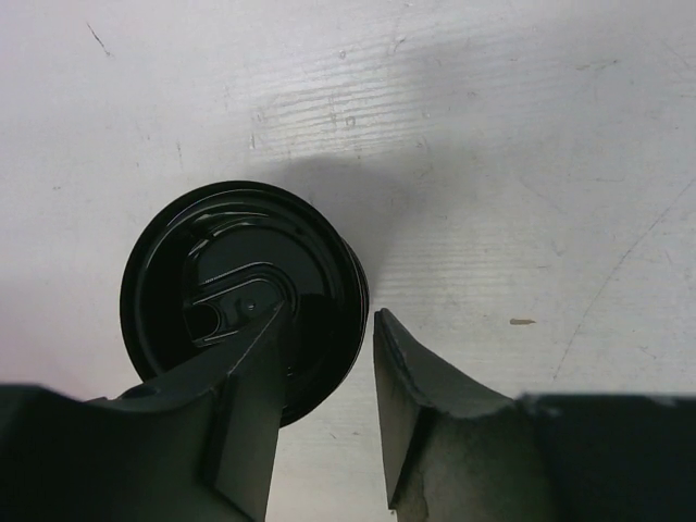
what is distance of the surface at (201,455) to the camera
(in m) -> 0.064
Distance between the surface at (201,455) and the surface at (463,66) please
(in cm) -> 18.2
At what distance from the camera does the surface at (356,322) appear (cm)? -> 16.3
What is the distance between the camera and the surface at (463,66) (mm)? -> 184
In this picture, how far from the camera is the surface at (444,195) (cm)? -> 20.6
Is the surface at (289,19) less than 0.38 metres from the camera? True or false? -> True.
